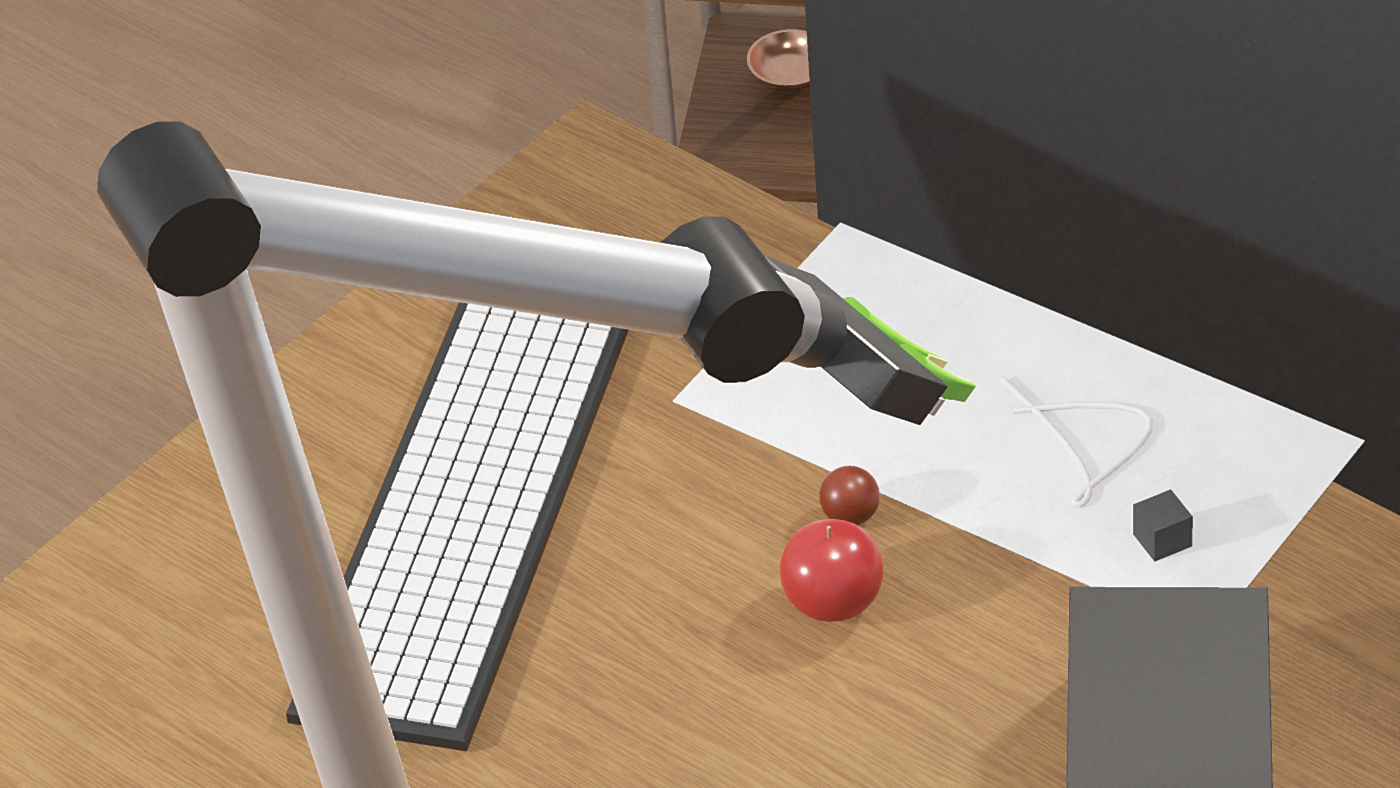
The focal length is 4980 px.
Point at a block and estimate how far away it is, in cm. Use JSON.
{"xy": [1162, 525], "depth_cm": 349.0}
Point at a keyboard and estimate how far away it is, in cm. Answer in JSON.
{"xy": [472, 511], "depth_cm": 356.1}
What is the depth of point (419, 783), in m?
3.404
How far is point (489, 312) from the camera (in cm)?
371.2
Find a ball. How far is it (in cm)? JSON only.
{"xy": [849, 494], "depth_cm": 352.1}
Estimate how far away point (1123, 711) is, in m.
3.288
